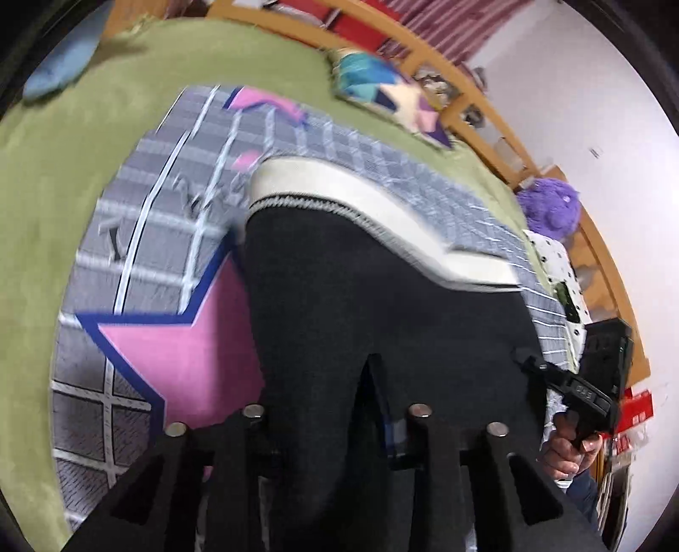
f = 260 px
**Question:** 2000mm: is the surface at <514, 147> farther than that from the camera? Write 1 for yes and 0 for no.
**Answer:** 0

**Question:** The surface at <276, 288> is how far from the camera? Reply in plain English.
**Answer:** The camera sees the surface at <276, 288> at a depth of 123mm.

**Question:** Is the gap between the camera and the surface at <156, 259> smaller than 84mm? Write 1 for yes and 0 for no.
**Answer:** 0

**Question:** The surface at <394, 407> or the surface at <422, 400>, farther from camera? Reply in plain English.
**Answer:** Comparing how far the surface at <394, 407> and the surface at <422, 400> are from the camera, the farther is the surface at <422, 400>.

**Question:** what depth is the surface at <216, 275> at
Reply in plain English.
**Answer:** The z-distance from the camera to the surface at <216, 275> is 154mm.

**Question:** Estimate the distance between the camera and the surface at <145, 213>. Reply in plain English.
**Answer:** The surface at <145, 213> has a depth from the camera of 137mm.

